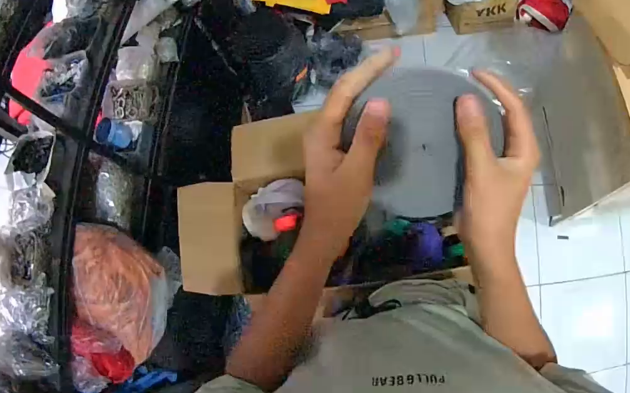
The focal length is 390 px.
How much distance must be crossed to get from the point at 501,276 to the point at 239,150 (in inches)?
28.98

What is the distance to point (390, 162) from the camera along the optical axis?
306 mm

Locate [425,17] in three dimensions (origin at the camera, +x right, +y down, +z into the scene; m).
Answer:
(0.509, -0.840, 1.624)

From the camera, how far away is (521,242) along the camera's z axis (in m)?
1.418

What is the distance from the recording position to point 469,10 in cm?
148.9

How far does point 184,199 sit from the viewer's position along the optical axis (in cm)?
92.7

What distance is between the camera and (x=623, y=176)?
0.766 metres

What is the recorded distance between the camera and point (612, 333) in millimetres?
1211

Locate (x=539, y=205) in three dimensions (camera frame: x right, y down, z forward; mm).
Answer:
(920, 60, 1405)

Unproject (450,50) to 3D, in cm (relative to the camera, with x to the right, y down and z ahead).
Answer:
(62.8, -68.2, 164.0)

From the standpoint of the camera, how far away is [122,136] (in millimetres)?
977

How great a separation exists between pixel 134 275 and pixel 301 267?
0.682 metres

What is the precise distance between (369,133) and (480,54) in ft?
5.268

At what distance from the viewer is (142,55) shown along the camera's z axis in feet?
3.531

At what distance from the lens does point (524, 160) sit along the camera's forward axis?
26.8cm
